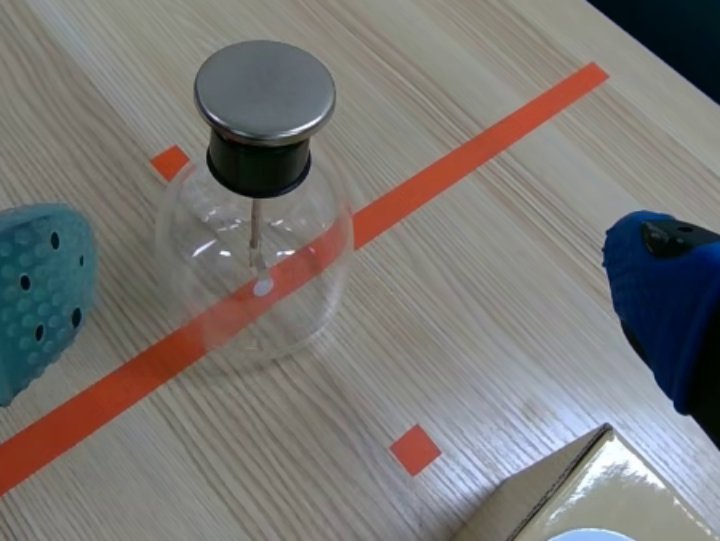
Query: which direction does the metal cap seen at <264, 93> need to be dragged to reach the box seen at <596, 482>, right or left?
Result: right
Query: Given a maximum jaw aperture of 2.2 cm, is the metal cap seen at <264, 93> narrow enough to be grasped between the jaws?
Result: nope
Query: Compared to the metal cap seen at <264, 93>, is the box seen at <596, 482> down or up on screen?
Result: down
